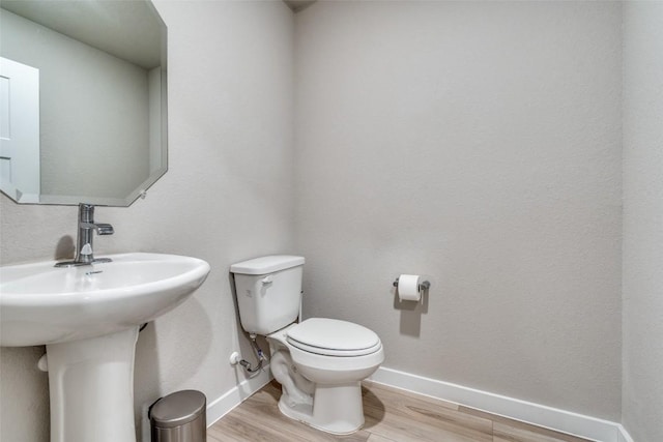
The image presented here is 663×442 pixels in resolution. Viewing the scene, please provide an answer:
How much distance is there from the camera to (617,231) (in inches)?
52.3

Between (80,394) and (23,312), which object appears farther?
(80,394)

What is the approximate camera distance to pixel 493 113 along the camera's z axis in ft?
5.05

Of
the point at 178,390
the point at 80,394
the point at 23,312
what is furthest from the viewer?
the point at 178,390

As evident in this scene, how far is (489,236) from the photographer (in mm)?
1555

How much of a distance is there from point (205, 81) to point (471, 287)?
1614 millimetres

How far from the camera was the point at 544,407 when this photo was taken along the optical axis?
4.79 ft

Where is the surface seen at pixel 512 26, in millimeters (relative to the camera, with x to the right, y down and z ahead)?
(854, -920, 1494)

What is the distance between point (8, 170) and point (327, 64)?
1.61 m

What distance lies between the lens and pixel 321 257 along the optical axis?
199cm

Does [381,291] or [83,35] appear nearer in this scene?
[83,35]

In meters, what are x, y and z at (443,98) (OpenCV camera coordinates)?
(0.58, -0.63, 1.64)

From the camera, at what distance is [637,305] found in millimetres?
1200

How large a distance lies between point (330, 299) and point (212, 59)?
56.7 inches

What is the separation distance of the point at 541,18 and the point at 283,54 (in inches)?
53.7

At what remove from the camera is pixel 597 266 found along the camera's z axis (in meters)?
1.36

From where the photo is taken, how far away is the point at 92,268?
94 cm

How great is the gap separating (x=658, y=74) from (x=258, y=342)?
6.68ft

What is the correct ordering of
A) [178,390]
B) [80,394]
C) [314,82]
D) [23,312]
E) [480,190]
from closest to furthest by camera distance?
1. [23,312]
2. [80,394]
3. [178,390]
4. [480,190]
5. [314,82]

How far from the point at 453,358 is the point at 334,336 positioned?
68 cm

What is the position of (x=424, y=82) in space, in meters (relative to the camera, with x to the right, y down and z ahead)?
(0.49, -0.74, 1.69)

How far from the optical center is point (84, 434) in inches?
32.8

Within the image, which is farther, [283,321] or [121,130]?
[283,321]
